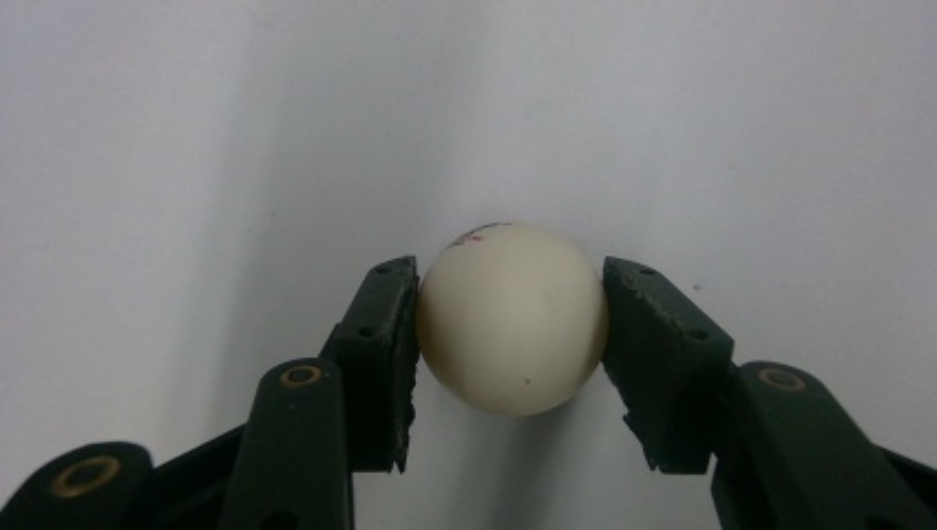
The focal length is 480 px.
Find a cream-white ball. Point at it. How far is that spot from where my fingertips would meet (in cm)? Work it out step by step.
Where the fingertips would meet: pixel (509, 297), depth ≈ 11.4 cm
Cream-white ball: pixel (511, 332), depth ≈ 7.8 cm
Ahead = object depth − fingertip depth = 7.8 − 11.4 = -3.6 cm
Right of the fingertips ≈ -0.3 cm
Down from the fingertips ≈ 0.3 cm
Straight-line distance = √(ahead² + right² + down²) = √((-3.6)² + (-0.3)² + 0.3²) = 3.6 cm
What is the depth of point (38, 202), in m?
0.153
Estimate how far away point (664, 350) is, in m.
0.071
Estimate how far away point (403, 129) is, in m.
0.134
